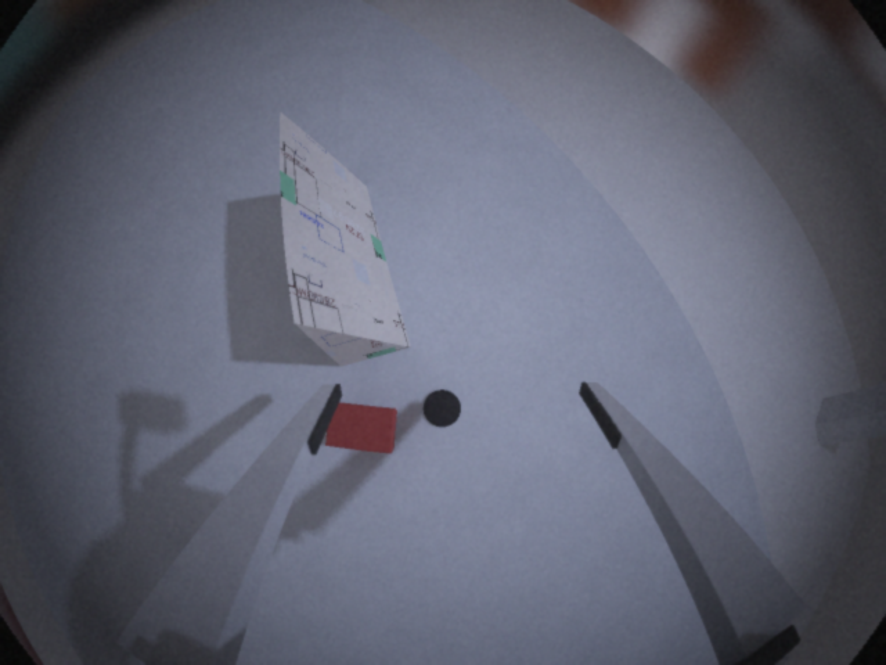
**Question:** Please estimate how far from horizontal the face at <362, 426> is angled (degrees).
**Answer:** Approx. 0°

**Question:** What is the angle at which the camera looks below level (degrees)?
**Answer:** Approx. 73°

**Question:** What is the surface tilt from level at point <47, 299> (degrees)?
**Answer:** Approx. 0°

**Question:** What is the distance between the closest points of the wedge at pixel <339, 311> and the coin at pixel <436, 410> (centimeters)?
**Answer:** Approx. 3.4 cm

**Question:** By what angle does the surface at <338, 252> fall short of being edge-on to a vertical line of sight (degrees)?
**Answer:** Approx. 27°

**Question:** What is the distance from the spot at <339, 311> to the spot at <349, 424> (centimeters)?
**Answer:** Approx. 6.6 cm

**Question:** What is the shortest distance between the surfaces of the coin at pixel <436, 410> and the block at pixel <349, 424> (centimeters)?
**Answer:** Approx. 1.7 cm

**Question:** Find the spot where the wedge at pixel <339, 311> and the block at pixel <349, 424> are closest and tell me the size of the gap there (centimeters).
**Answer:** Approx. 2.6 cm

